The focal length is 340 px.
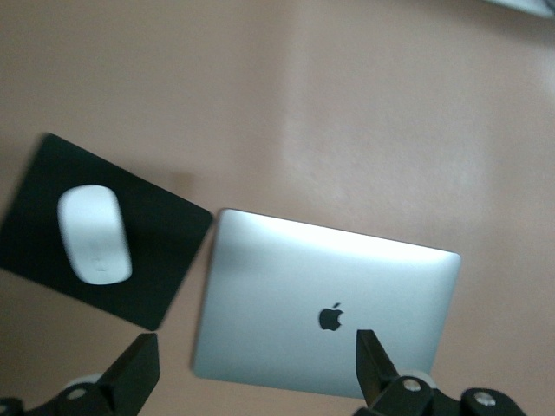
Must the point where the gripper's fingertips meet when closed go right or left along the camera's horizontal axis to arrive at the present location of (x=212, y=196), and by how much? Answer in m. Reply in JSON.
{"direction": "left", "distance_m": 0.068}

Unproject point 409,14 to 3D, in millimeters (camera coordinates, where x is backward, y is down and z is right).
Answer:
(-384, -228, 149)

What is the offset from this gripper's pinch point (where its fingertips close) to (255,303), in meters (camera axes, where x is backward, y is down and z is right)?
(-0.238, 0.048, -0.019)

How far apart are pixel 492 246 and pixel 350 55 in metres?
0.300

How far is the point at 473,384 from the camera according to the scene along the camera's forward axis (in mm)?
454

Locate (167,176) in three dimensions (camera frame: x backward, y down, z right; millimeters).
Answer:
(-379, -40, -127)

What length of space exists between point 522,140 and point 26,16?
58.1 centimetres

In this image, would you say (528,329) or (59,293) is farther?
(528,329)

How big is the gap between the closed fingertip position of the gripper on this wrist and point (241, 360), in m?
0.276

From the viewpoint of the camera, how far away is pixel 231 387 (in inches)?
16.53

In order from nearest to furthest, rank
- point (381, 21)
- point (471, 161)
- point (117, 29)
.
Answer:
1. point (117, 29)
2. point (381, 21)
3. point (471, 161)

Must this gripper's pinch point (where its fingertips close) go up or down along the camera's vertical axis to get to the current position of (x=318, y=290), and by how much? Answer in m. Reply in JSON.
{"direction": "down", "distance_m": 0.034}

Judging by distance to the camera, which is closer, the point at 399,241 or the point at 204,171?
the point at 204,171

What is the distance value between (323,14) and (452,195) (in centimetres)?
26.4

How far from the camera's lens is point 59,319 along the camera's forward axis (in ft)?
1.271

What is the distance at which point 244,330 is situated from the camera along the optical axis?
406 millimetres

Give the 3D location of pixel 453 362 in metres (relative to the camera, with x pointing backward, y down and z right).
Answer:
(-0.447, 0.203, 0.232)

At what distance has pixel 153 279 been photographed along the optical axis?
1.283 ft

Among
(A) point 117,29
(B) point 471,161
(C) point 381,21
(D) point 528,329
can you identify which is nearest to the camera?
(A) point 117,29

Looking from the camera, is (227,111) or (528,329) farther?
(528,329)

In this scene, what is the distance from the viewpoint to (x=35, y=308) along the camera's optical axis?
0.383 m

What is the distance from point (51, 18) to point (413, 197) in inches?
17.56

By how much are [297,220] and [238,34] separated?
0.718 feet

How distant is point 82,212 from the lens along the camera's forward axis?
1.166 ft

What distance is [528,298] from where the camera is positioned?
1.464 feet

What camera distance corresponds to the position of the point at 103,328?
39.4 centimetres

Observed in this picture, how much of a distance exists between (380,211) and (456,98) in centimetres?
16.4
